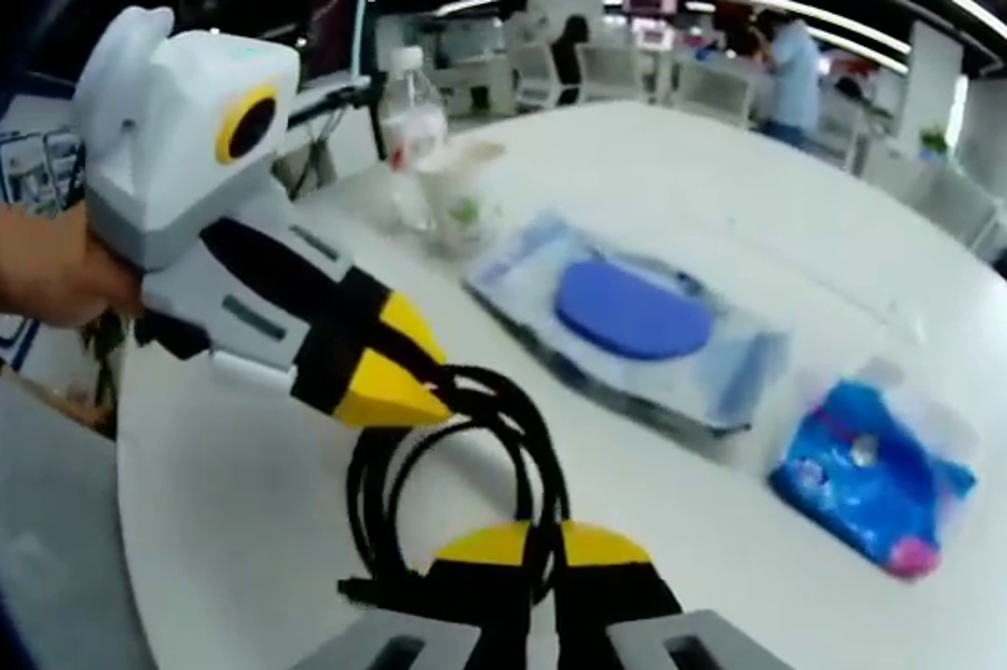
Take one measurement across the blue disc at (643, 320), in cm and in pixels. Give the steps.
Actual size ≈ 10.0 cm
Opposite edges: (559, 286), (702, 345)
Size in pixels = √((702 - 559)² + (345 - 286)²) = 155 px
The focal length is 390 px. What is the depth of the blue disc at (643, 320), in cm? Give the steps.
Distance = focal length × actual size / size in pixels = 390 × 10.0 / 155 = 25.2 cm
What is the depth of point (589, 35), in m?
1.938
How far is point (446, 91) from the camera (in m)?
3.719
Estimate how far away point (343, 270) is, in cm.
14.5
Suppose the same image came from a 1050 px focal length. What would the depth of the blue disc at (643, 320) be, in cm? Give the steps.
Distance = focal length × actual size / size in pixels = 1050 × 10.0 / 155 = 67.7 cm
